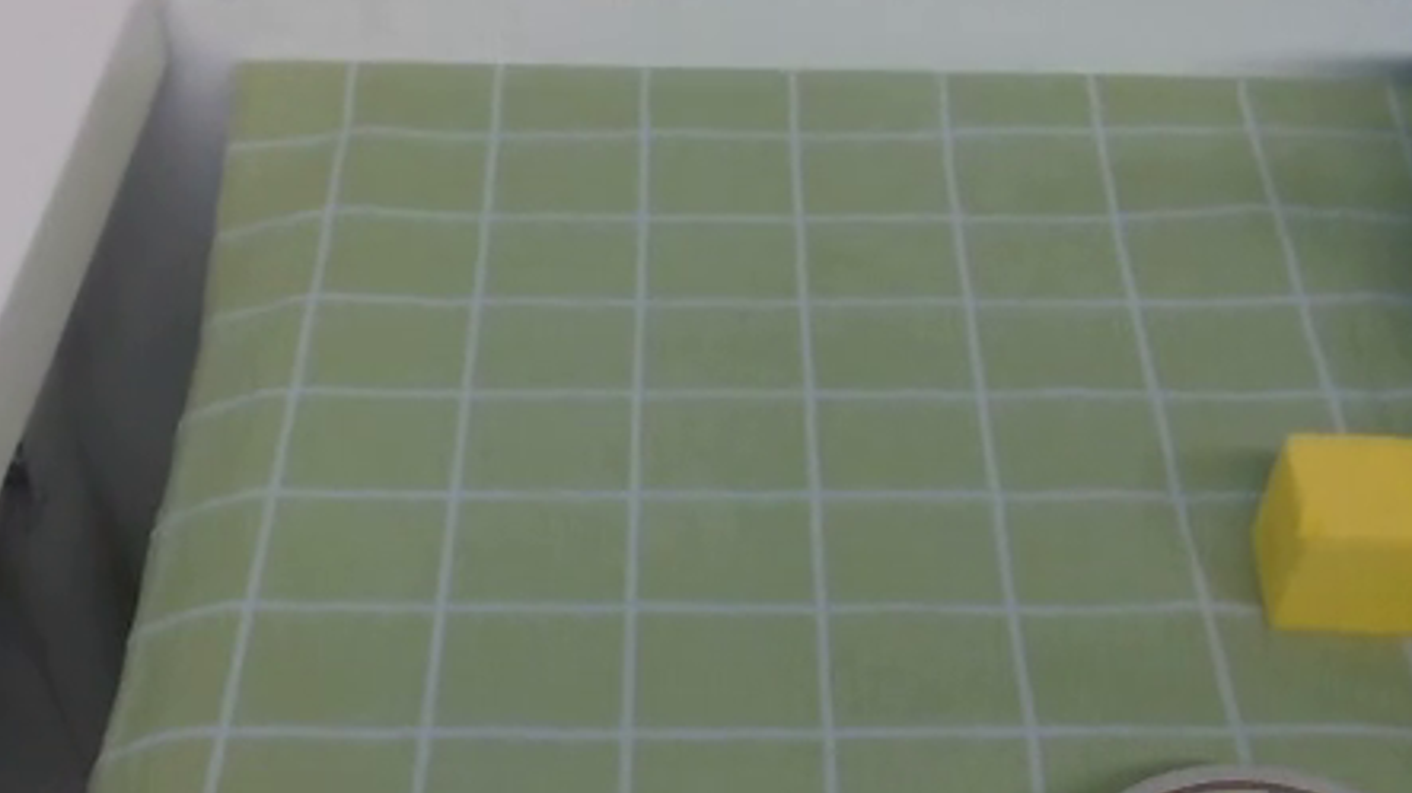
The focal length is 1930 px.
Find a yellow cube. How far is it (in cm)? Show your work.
Pixel: (1353, 520)
Endpoints: (1349, 632), (1360, 438)
Size in pixels = √((1360 − 1349)² + (632 − 438)²) = 194 px
Actual size ≈ 5.1 cm
Distance from the camera = focal length × actual size / size in pixels = 1930 × 5.1 / 194 = 50.7 cm
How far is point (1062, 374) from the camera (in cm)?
59.2
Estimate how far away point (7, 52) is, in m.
0.640
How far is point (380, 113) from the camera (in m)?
0.694
